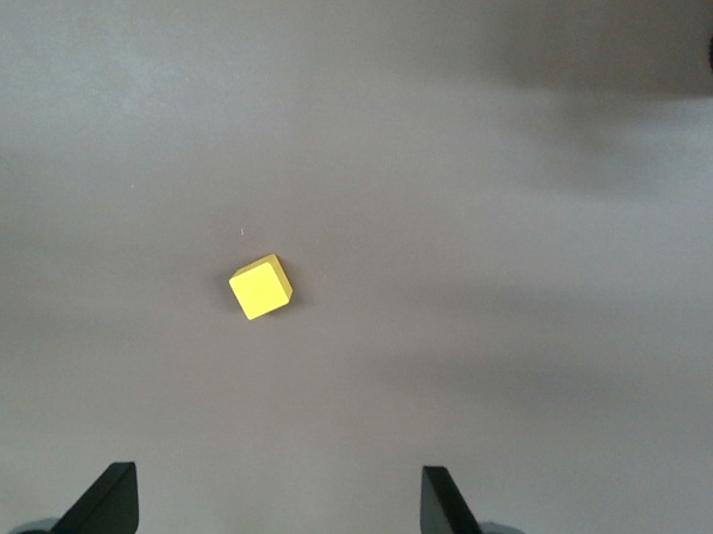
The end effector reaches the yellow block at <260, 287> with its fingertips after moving 4.4 centimetres left, 3.5 centimetres up and 35.3 centimetres forward.
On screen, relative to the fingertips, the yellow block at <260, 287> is higher.
